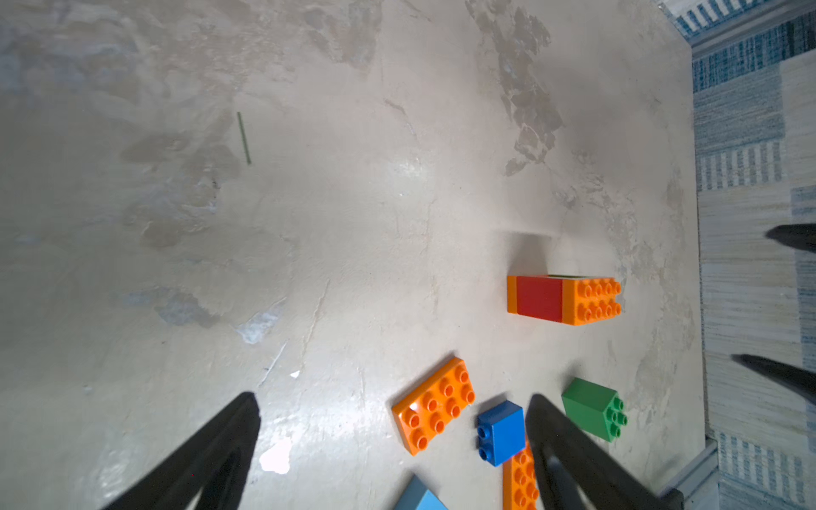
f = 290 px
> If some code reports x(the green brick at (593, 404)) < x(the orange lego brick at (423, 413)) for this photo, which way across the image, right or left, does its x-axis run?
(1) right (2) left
(2)
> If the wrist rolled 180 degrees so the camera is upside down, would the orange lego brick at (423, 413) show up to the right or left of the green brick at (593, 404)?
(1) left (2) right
(2)
